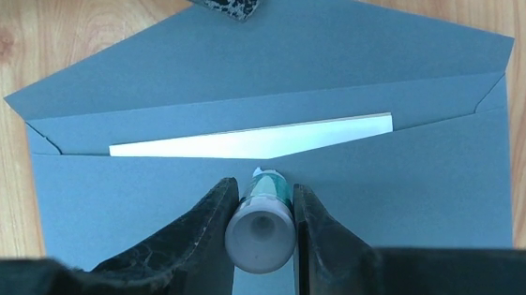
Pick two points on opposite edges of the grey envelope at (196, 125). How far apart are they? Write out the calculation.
Physical size ≈ 22.0 cm
Edge pixels: (28, 134), (507, 109)
Size in the image = √((507 − 28)² + (134 − 109)²) = 480 px
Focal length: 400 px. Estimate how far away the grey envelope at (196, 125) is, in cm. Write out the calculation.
Distance from the camera = focal length × physical size / size in the image = 400 × 22.0 / 480 = 18.3 cm
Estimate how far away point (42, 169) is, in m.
0.187
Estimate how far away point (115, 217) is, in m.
0.189
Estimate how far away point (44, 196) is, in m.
0.188
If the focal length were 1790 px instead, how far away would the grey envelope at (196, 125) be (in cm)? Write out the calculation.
Distance from the camera = focal length × physical size / size in the image = 1790 × 22.0 / 480 = 82.0 cm
